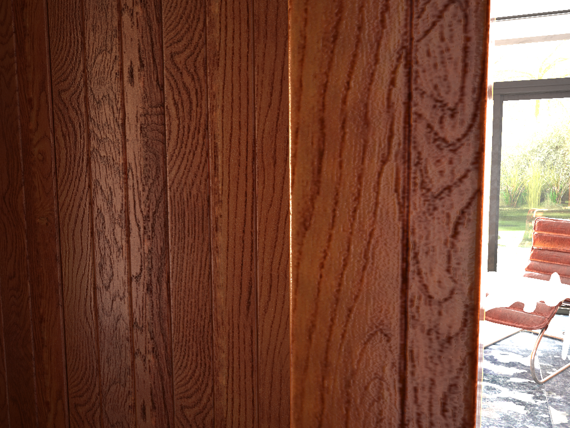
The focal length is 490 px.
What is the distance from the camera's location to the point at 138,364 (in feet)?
4.15

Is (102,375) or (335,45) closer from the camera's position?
(335,45)

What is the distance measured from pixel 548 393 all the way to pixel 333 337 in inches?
118

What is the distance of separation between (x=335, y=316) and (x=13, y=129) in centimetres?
128

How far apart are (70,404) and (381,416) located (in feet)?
4.07

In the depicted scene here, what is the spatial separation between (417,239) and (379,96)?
4.4 inches

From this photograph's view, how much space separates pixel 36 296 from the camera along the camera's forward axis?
4.54ft

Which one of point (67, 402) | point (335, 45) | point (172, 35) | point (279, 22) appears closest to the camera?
point (335, 45)

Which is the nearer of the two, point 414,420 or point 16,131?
point 414,420

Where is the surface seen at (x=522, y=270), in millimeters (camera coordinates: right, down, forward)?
(2142, 510, 4454)

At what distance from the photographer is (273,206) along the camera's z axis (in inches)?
42.3

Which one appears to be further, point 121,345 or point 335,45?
point 121,345

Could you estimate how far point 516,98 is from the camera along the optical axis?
4337mm

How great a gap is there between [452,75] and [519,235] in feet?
14.9

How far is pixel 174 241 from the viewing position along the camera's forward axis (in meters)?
1.18

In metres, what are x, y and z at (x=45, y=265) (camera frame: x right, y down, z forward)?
(-0.66, 0.14, 1.36)

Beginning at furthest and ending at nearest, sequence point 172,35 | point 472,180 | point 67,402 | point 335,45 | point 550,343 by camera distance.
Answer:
point 550,343, point 67,402, point 172,35, point 335,45, point 472,180

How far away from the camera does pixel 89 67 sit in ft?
4.05

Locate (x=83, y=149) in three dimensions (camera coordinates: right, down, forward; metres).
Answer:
(-0.52, -0.17, 1.27)

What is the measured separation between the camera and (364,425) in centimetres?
41

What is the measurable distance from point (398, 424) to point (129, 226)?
3.19 ft

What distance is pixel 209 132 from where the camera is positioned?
3.67 ft

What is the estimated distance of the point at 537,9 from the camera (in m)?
4.06
